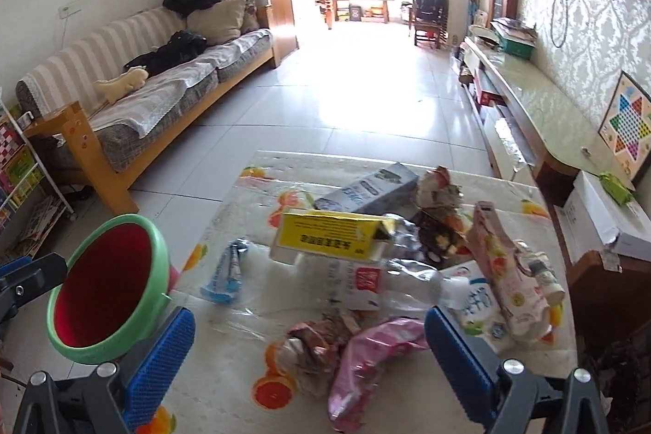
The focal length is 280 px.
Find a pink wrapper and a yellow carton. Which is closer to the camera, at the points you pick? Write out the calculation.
Pink wrapper: at (368, 362), depth ≈ 21.4 cm
Yellow carton: at (330, 234), depth ≈ 28.1 cm
Compare the depths: 21.4 < 28.1
Answer: pink wrapper
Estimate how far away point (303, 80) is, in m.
1.905
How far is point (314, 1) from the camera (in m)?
2.778
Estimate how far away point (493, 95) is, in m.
1.023
